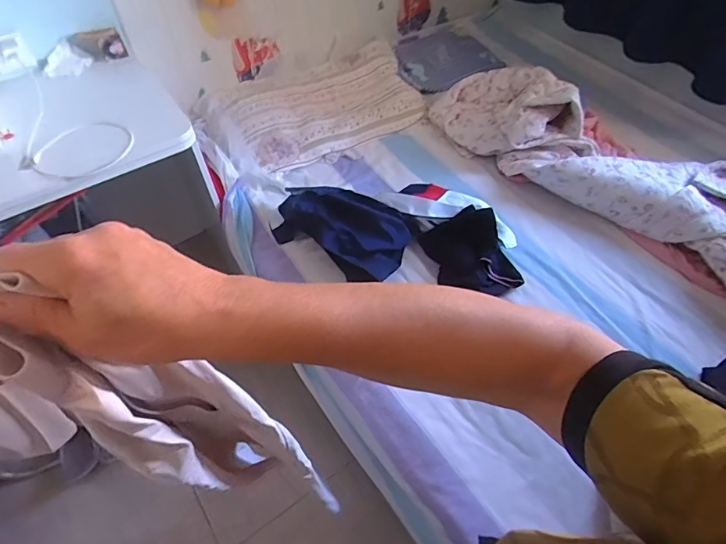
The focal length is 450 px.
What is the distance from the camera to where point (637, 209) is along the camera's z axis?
1.105 m

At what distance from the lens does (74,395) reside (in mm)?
263

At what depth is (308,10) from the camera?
149.4 centimetres

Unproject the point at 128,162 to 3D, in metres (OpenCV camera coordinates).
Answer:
(-0.523, -0.247, 1.045)

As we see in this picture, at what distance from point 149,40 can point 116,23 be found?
86 mm

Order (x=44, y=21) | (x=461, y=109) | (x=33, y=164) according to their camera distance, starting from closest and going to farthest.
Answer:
(x=33, y=164) < (x=44, y=21) < (x=461, y=109)

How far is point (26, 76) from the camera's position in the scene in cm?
114.9

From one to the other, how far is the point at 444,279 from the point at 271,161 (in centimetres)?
65.9

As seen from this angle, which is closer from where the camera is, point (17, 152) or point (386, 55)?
point (17, 152)

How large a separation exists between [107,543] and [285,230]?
0.941 meters

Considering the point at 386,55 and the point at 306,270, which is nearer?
the point at 306,270

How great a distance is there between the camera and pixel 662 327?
1.033m

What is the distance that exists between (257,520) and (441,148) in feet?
3.979

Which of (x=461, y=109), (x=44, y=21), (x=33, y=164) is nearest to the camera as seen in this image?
(x=33, y=164)

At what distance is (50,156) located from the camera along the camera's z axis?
3.425 ft

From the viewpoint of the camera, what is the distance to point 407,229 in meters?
1.174

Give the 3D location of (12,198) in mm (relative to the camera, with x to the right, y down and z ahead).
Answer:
(-719, -152, 972)

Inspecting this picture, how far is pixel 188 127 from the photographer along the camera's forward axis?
1.088 meters

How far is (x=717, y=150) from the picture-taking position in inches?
46.03

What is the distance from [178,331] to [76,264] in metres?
0.055

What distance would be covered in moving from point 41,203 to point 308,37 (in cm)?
99.1

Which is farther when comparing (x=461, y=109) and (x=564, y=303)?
(x=461, y=109)

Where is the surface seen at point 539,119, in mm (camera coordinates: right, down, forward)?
(496, -430, 1242)
